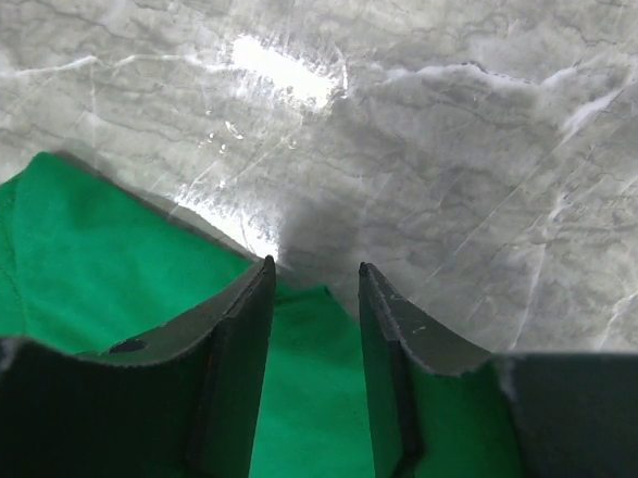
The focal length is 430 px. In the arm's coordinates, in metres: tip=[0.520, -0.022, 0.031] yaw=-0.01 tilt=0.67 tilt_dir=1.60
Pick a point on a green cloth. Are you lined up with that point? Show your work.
Green cloth: pixel (89, 271)
Spot straight below the gripper: (319, 258)
Offset right in the picture ~ -0.082 m
Offset up in the picture ~ -0.002 m
Picture right, in the arm's axes = (cos(yaw), sin(yaw)) = (cos(-0.01), sin(-0.01)) = (1.000, -0.010)
Picture up, in the arm's axes = (-sin(yaw), cos(yaw)) = (0.010, 1.000)
Move = offset right * picture right + offset up * picture up = -0.082 * (1.000, -0.010) + (-0.002) * (0.010, 1.000) = (-0.082, -0.001) m
New position = tip + move = (0.520, -0.022) + (-0.082, -0.001) = (0.438, -0.023) m
Length of the move = sqrt((-0.082)**2 + (-0.001)**2) = 0.082 m
Lined up (within 0.02 m)? 0.082 >= 0.02, so no
